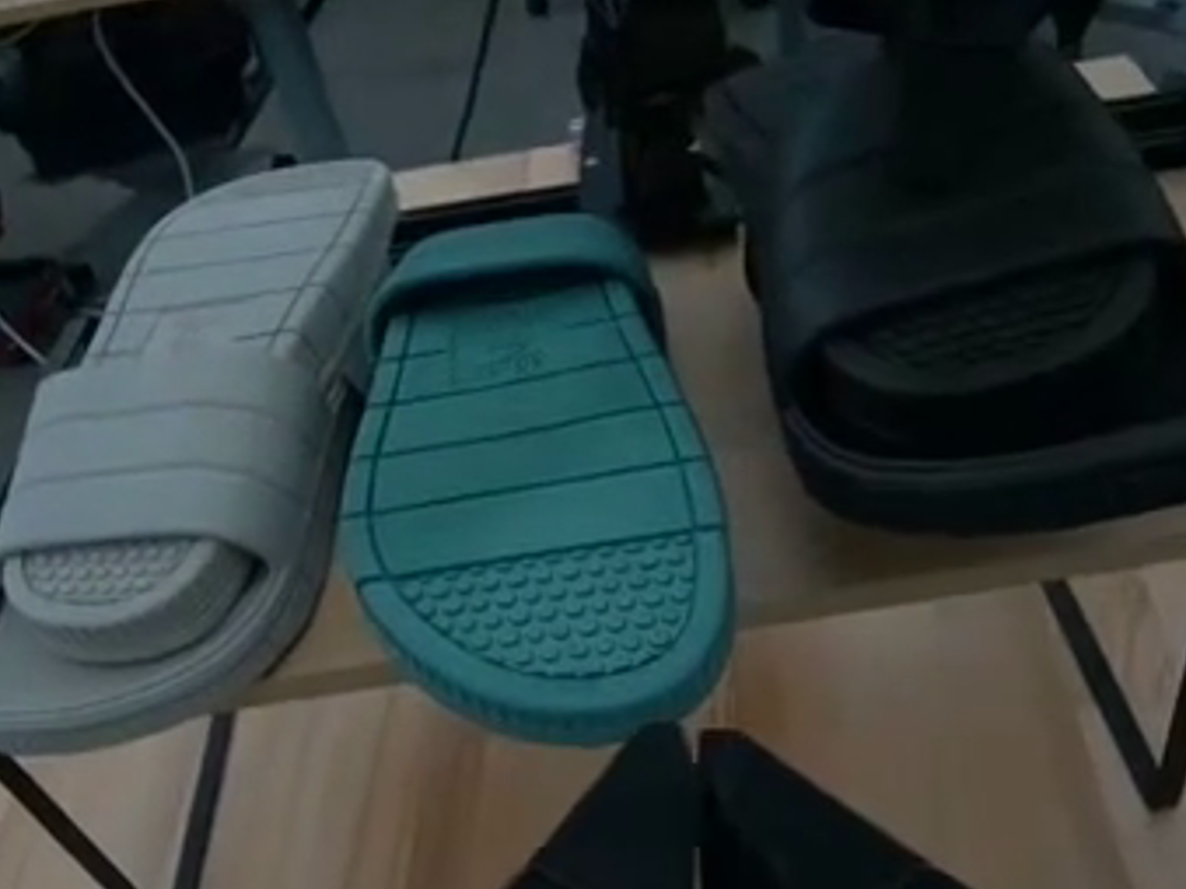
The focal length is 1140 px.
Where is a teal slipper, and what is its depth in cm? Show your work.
Pixel: (530, 509)
Opposite edges: (345, 548), (697, 433)
Size in the image = √((697 - 345)² + (548 - 433)²) = 370 px
Real size ≈ 10.2 cm
Distance = focal length × real size / size in the image = 1140 × 10.2 / 370 = 31.4 cm
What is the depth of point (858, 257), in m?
0.311
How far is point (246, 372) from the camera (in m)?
0.383
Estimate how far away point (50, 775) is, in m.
0.561
